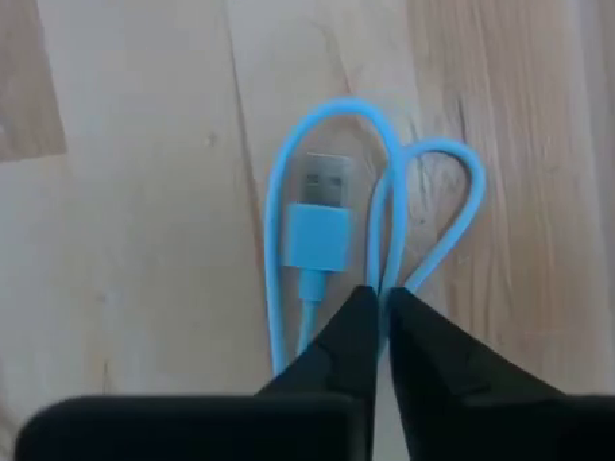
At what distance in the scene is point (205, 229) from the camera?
0.09 meters

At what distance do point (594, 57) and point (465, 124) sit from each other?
30 mm

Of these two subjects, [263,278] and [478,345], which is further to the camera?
[263,278]

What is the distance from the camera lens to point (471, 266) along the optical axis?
0.09m

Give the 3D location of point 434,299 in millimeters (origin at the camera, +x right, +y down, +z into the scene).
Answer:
(27, 15, 93)

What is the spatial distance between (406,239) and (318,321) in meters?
0.03

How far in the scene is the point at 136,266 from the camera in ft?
0.30

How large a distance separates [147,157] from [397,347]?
0.06 metres

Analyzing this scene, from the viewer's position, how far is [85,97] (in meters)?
0.09

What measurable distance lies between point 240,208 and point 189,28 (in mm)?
36

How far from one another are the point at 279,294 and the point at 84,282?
0.04 metres

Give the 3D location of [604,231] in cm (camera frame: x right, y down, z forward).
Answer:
(6.4, 0.0, 9.1)

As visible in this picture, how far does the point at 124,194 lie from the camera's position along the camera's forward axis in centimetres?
9.1

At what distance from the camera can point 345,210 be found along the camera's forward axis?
0.296 ft

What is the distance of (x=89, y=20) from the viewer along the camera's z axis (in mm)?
87

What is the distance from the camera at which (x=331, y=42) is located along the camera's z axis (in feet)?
0.29

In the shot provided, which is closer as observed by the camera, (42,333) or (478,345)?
(478,345)

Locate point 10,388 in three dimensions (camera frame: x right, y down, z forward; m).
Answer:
(-0.062, 0.033, 0.097)

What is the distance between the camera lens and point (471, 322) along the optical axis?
3.68 inches

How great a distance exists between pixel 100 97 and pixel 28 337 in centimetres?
5.1
